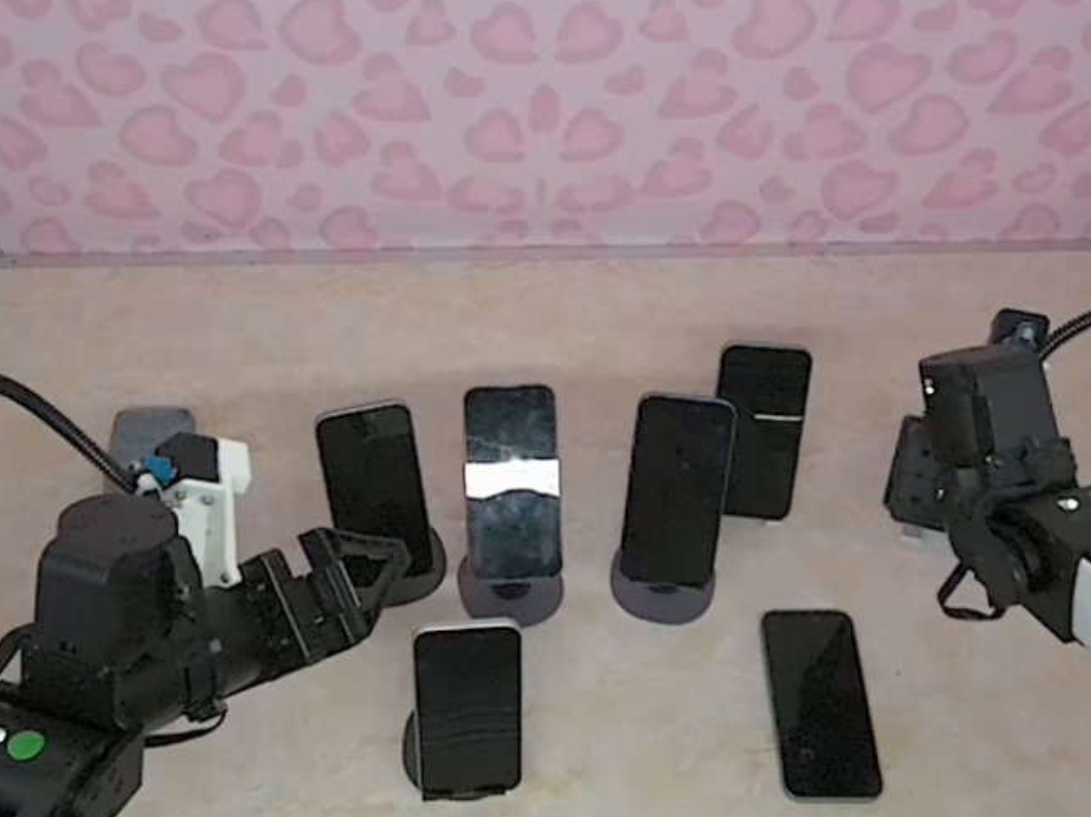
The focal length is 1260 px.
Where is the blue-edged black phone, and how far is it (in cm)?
(681, 458), 92.0 cm
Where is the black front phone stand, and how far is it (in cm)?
(426, 794), 86.1 cm
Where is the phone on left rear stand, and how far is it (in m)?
(374, 463), 0.913 m
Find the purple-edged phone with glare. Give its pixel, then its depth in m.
(513, 474), 0.941 m
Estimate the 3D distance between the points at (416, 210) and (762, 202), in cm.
33.8
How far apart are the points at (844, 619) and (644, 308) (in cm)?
35.7
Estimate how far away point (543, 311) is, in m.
1.19
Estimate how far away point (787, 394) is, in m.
0.98
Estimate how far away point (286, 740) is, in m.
0.92
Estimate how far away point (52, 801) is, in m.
0.54
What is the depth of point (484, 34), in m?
1.08
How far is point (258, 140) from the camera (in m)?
1.15
